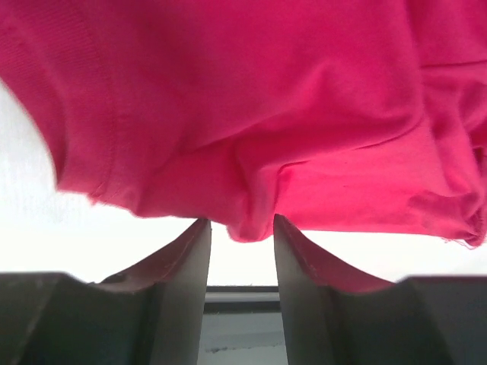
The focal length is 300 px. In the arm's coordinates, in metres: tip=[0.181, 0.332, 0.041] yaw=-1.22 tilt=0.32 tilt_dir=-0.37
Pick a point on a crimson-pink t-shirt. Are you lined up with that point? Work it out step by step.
Crimson-pink t-shirt: at (333, 115)
Spot straight below the gripper: (241, 219)
Gap right in the picture: about 0.044 m
Gap up in the picture: about 0.049 m
Picture right, in the arm's axes = (cos(yaw), sin(yaw)) = (cos(-1.22), sin(-1.22)) = (0.344, -0.939)
Picture up, in the arm's axes = (-sin(yaw), cos(yaw)) = (0.939, 0.344)
Move = gap right * picture right + gap up * picture up = 0.044 * (0.344, -0.939) + 0.049 * (0.939, 0.344) = (0.061, -0.024) m
Target = tip + move = (0.181, 0.332) + (0.061, -0.024) = (0.242, 0.308) m
Distance to move = sqrt(0.061^2 + (-0.024)^2) = 0.066 m
Lined up (within 0.02 m)? 0.066 >= 0.02, so no
